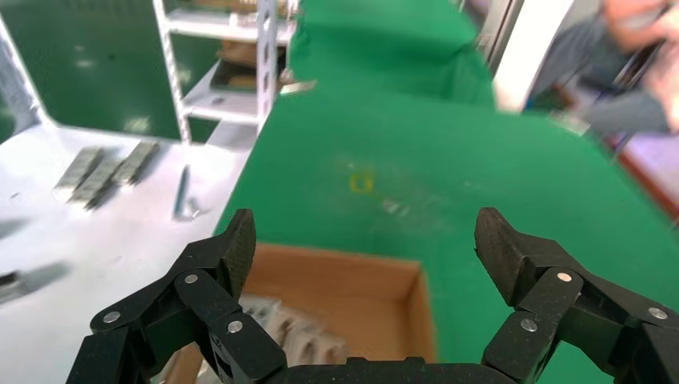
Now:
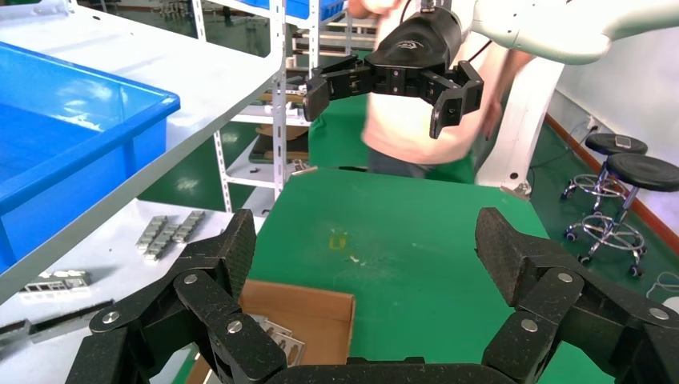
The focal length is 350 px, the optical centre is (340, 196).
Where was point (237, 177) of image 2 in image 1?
[197, 106]
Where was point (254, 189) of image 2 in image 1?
[219, 121]
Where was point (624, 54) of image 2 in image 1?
out of view
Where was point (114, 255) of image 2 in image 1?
[24, 203]
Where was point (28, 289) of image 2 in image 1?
out of view
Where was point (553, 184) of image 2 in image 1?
hidden
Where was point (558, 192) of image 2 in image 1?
hidden
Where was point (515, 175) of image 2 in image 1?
hidden
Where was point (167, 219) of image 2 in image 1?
[104, 152]
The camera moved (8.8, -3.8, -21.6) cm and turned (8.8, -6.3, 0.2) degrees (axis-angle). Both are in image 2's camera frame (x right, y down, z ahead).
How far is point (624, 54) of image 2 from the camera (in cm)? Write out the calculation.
Same point in image 1: out of view, so can't triangulate
Depth ≈ 261.8 cm
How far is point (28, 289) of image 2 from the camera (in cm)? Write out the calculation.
Same point in image 1: out of view, so can't triangulate
Depth ≈ 69.2 cm
